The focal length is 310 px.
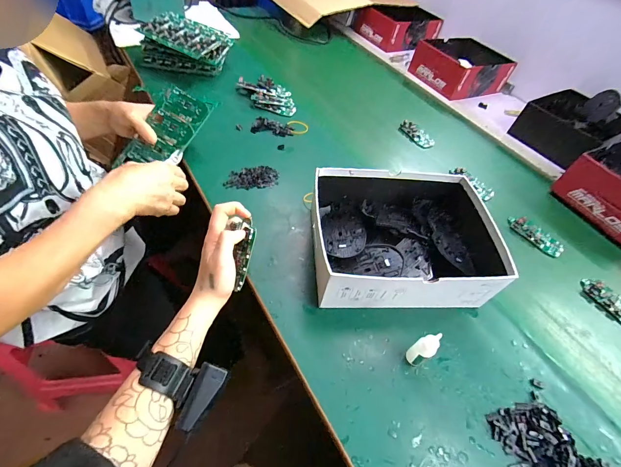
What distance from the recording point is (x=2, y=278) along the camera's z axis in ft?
1.14

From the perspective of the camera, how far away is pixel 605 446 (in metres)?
0.36

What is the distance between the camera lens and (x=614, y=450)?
358mm

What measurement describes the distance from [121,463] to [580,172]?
84.3 cm

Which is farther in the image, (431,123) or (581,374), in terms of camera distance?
(431,123)

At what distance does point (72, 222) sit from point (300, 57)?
0.82 metres

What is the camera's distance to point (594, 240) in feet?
1.94

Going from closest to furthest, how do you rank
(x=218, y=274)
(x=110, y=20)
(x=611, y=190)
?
(x=218, y=274) → (x=611, y=190) → (x=110, y=20)

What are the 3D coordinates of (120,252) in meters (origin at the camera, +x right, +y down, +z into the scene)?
(-0.377, 0.037, 0.619)

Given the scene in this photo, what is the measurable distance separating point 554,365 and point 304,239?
0.38 m

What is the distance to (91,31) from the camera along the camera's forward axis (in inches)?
44.94

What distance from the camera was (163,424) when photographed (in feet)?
1.08

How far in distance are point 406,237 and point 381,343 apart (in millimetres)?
160

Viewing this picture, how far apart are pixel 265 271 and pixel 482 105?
0.81 meters

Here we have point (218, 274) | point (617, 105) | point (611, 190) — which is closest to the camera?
point (218, 274)

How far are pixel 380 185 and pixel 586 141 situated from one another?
605 mm

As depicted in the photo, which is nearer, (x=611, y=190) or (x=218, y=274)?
(x=218, y=274)

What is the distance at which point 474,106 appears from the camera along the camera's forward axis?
0.88 metres

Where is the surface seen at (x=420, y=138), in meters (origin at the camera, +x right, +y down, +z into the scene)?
(0.255, -0.219, 0.719)

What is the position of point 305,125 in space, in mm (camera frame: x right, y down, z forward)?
(-11, -235, 678)

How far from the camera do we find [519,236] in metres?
0.57

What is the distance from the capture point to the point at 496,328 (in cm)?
44.4

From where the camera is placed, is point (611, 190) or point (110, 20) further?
point (110, 20)
